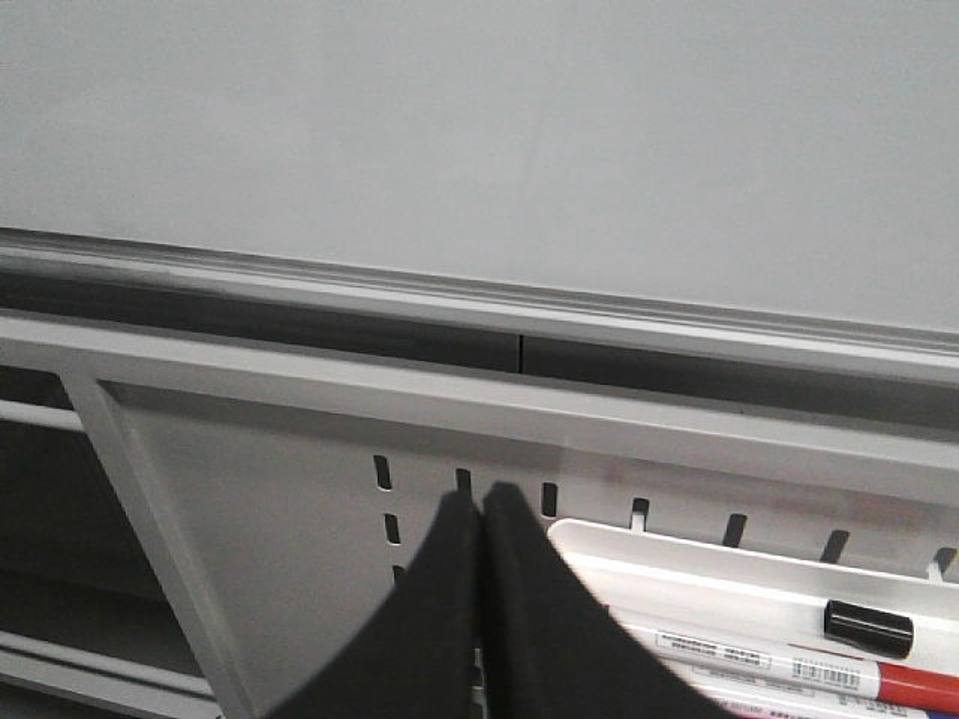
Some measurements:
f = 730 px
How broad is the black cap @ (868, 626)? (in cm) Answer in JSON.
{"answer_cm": 1.9}
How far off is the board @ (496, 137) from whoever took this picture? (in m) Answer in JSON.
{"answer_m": 0.243}
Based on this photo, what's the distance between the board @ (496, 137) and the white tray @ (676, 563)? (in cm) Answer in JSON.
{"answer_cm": 21.8}
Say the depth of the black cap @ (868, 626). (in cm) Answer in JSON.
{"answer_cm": 31.6}
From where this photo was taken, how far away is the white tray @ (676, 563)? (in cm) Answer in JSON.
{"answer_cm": 34.6}
